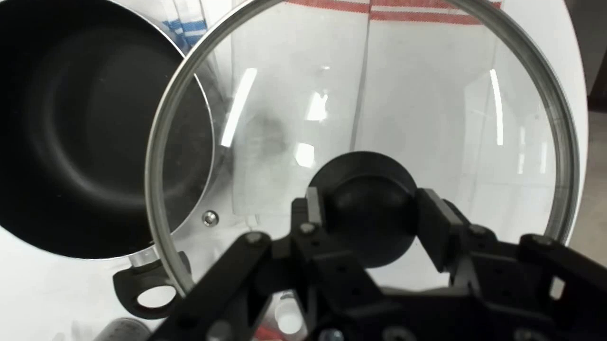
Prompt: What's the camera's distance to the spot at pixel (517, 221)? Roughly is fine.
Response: about 44 cm

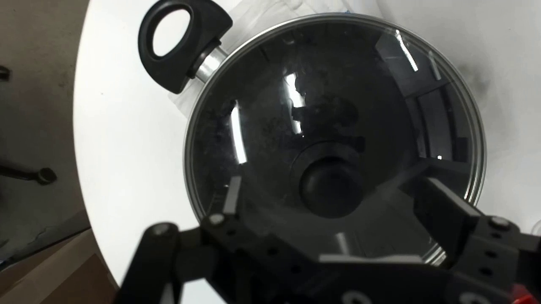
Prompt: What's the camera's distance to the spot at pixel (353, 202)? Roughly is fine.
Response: about 21 cm

